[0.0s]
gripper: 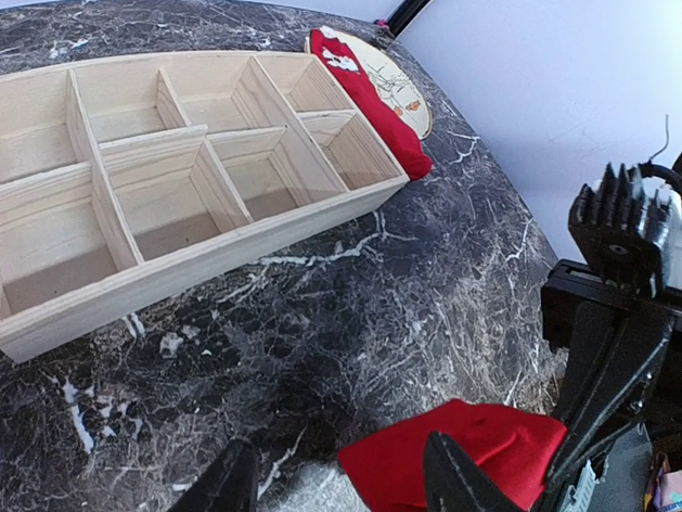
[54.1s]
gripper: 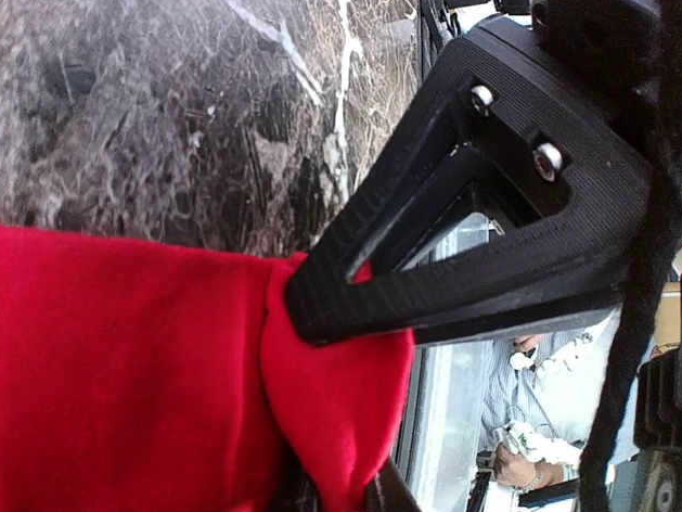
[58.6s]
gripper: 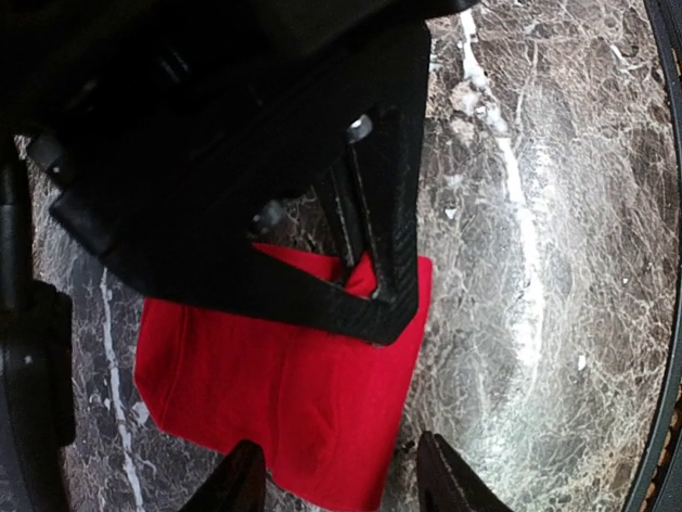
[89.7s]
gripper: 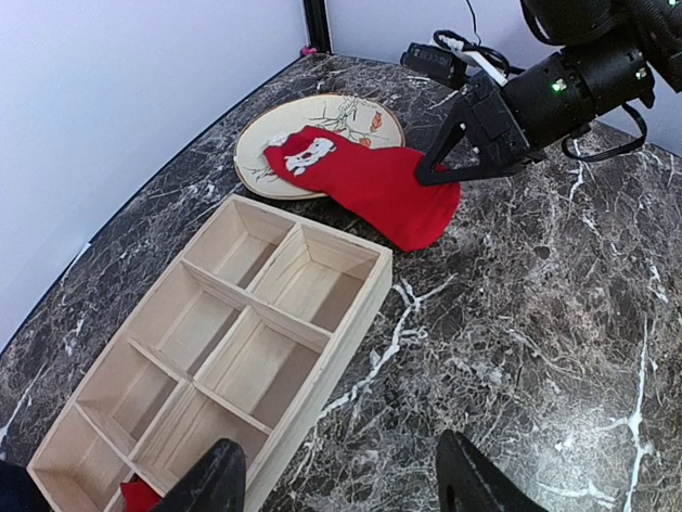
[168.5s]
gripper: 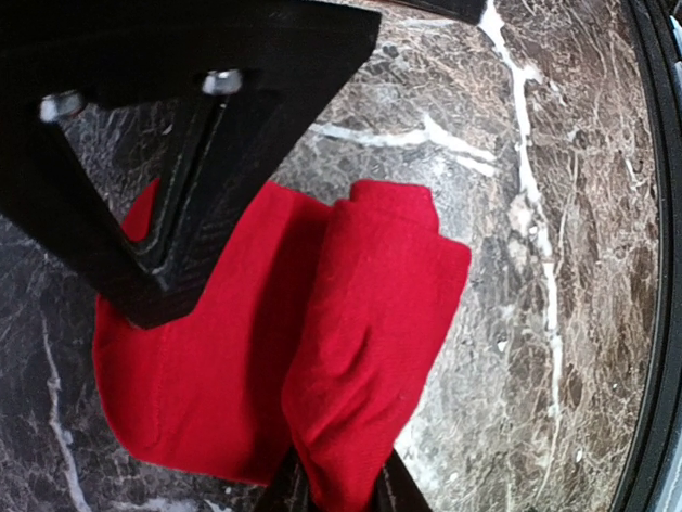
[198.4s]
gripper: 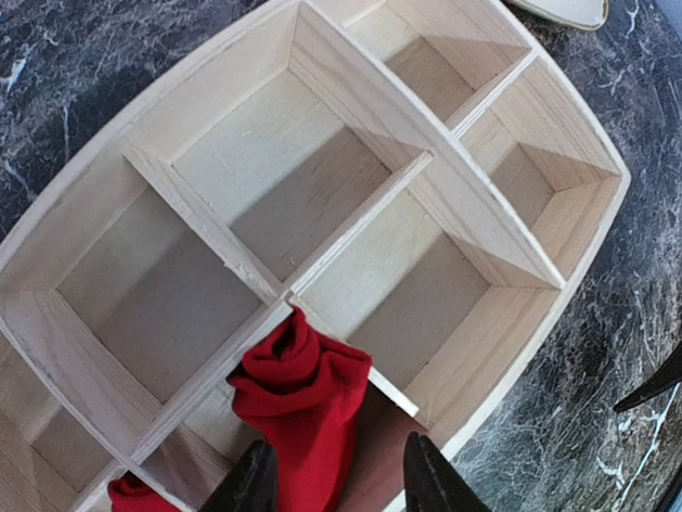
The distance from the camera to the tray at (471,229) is 153 millimeters.
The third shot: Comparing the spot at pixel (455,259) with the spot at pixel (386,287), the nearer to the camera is the spot at pixel (386,287).
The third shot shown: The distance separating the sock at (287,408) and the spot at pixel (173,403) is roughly 51 millimeters.
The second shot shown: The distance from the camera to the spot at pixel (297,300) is 78 millimeters.
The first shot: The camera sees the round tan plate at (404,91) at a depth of 493 millimeters.
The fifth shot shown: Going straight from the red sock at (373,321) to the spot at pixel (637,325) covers 144 millimeters.
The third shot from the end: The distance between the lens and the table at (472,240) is 337 millimeters.
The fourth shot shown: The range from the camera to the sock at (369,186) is 337 millimeters.
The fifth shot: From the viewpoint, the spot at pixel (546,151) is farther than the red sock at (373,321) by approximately 54 millimeters.
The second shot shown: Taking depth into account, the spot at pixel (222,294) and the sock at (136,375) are 24 millimeters apart.
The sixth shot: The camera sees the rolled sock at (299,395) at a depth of 112 millimeters.
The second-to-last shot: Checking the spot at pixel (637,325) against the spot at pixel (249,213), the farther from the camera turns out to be the spot at pixel (637,325).
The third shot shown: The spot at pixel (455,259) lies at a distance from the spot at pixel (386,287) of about 37 millimeters.
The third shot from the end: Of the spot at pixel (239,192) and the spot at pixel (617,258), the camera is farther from the spot at pixel (239,192).
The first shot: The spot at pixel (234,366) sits 213 millimeters from the camera.
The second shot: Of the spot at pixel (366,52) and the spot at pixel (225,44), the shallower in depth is the spot at pixel (225,44).
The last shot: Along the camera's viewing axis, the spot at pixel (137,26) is 145 millimeters out.
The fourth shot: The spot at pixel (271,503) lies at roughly 220 millimeters from the camera.
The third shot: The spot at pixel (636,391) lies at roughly 102 millimeters from the camera.
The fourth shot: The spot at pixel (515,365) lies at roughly 262 millimeters from the camera.
